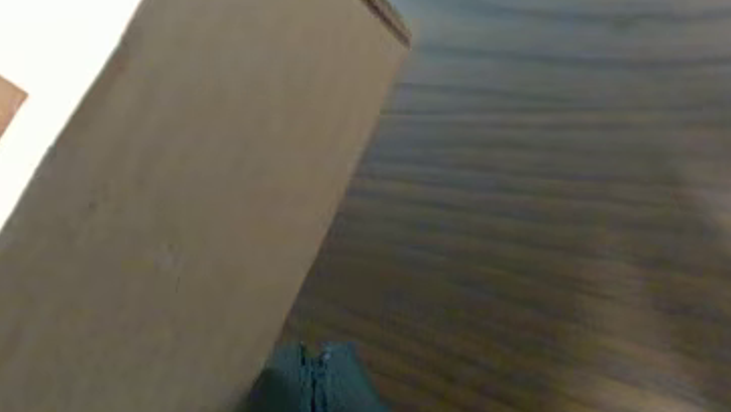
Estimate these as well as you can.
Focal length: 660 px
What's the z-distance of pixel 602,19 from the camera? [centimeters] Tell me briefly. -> 17 centimeters from the camera.
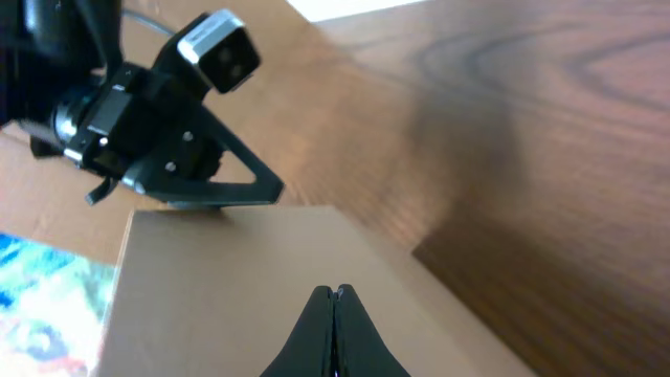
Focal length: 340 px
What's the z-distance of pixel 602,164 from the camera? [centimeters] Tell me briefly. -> 22 centimeters from the camera.
